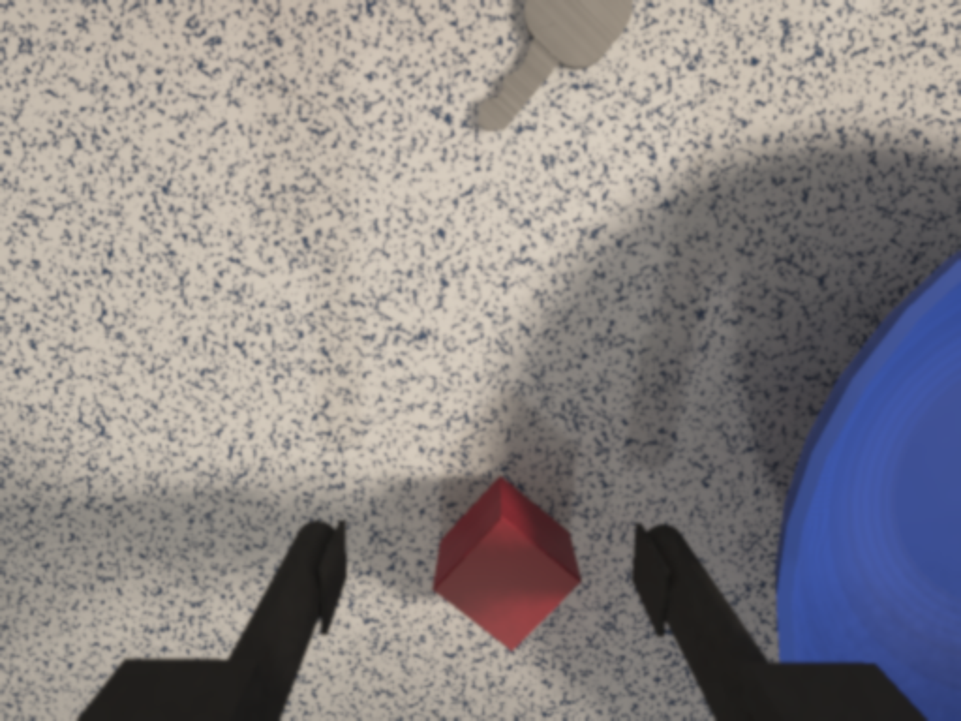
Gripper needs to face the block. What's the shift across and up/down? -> Right by 0.003 m / down by 0.002 m.
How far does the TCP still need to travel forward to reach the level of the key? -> 0.018 m.
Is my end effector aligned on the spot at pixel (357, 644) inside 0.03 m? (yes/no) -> No.
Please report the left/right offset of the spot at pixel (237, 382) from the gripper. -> Left by 0.067 m.
